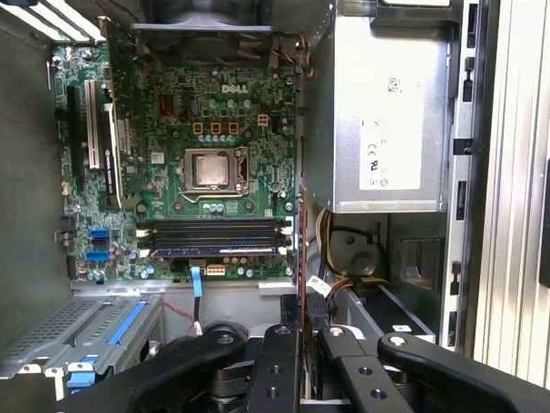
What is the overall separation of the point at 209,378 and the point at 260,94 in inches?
12.45

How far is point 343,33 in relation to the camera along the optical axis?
0.23m

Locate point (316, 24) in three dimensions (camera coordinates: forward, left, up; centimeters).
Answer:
(27.8, -3.2, 14.1)

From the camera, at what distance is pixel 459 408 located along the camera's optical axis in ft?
0.29

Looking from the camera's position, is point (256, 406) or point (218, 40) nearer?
point (256, 406)

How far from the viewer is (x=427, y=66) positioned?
0.24 m

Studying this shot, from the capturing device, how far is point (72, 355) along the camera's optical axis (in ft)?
0.88

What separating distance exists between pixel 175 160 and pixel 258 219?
0.11 metres

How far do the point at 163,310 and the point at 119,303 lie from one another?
53 millimetres

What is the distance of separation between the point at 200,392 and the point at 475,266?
0.21 m

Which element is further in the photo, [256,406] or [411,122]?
[411,122]

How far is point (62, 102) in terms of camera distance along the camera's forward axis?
0.36 m

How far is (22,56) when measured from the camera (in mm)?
314

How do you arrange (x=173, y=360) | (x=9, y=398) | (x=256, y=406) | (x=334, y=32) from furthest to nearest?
(x=9, y=398)
(x=334, y=32)
(x=173, y=360)
(x=256, y=406)

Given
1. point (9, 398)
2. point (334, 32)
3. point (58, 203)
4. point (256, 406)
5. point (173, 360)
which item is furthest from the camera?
point (58, 203)

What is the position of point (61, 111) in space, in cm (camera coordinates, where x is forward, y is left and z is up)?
(35.7, 21.5, 9.6)

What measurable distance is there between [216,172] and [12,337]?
226mm

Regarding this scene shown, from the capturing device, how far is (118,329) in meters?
0.32

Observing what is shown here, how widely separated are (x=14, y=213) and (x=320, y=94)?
0.897 feet

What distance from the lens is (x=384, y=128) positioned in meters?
0.24

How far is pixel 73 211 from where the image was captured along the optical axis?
0.37 m

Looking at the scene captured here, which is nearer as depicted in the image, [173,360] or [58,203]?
[173,360]

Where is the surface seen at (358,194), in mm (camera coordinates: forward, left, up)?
(247, -58, 8)
